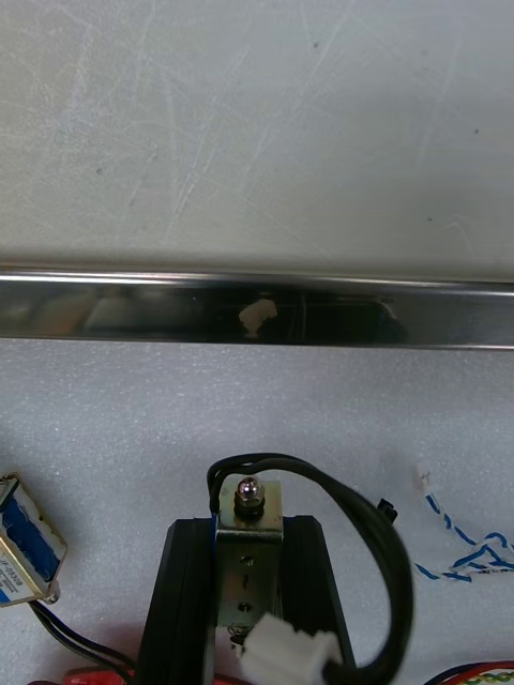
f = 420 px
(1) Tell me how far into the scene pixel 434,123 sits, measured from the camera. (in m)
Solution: approx. 0.086 m
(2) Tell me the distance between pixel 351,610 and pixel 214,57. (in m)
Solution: approx. 0.164 m
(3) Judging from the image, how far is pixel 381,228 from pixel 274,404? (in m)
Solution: approx. 0.050 m
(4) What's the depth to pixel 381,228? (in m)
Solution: approx. 0.093 m
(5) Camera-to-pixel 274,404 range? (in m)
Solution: approx. 0.108 m
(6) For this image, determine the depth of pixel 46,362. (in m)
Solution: approx. 0.102 m
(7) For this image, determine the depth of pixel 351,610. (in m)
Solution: approx. 0.140 m
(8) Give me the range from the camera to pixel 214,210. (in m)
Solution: approx. 0.090 m
